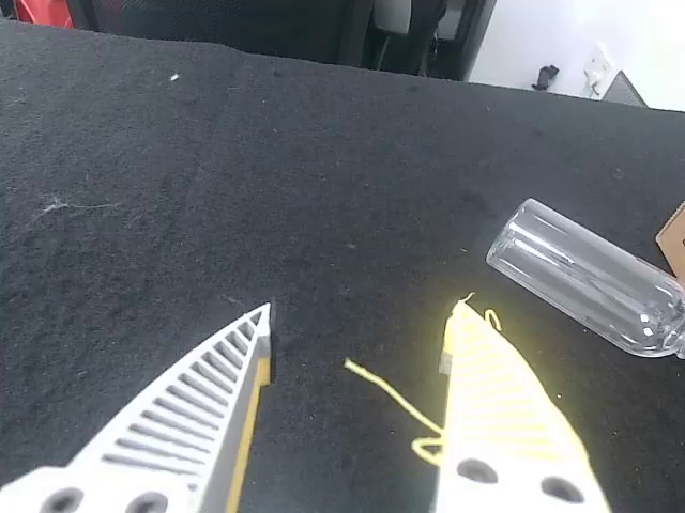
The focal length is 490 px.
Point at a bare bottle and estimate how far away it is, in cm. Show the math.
Location: (583, 273)
Endpoints: (577, 320), (619, 247)
Size in the image = √((619 - 577)² + (320 - 247)²) = 84 px
Physical size ≈ 4.2 cm
Depth = focal length · physical size / size in the image = 490 · 4.2 / 84 = 24.5 cm
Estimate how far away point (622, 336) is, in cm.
23.7
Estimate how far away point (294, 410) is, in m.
0.207
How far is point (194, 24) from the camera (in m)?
0.676
